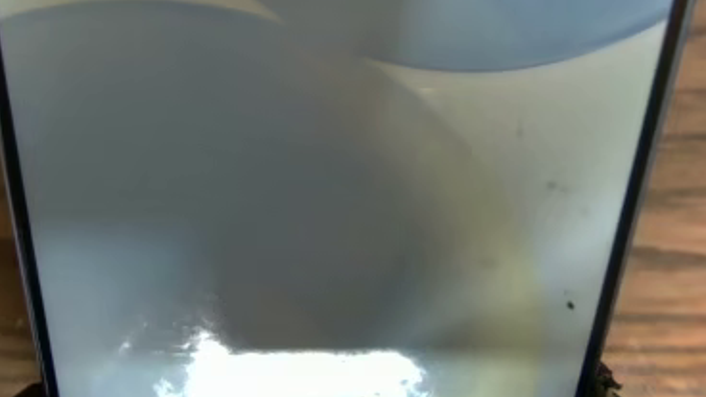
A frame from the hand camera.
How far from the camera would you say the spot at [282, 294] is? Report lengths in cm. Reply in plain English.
The range from the camera to the spot at [282, 294] is 8.3 centimeters.
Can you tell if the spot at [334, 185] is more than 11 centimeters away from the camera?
No
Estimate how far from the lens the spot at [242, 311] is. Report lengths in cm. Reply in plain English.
The camera is separated from the spot at [242, 311] by 8.4 centimeters.
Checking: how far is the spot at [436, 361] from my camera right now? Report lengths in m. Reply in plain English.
In camera coordinates, the spot at [436, 361] has a depth of 0.089 meters.
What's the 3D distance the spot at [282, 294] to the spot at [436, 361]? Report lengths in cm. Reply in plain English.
Between the spot at [282, 294] and the spot at [436, 361], the distance is 2.4 centimeters.
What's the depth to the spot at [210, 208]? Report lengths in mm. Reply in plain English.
The spot at [210, 208] has a depth from the camera of 78 millimeters.
